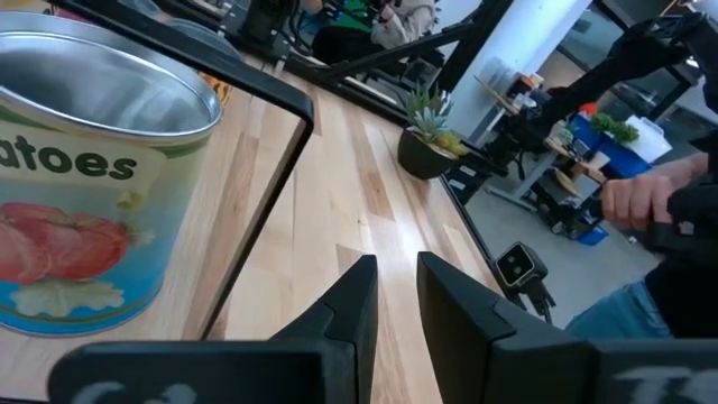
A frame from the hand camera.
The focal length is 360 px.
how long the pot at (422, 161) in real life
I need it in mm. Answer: 88 millimetres.
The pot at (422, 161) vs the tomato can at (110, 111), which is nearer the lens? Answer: The tomato can.
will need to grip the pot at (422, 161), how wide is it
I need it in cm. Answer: 5.6 centimetres.
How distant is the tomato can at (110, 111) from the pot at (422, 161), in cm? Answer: 49.8 centimetres.
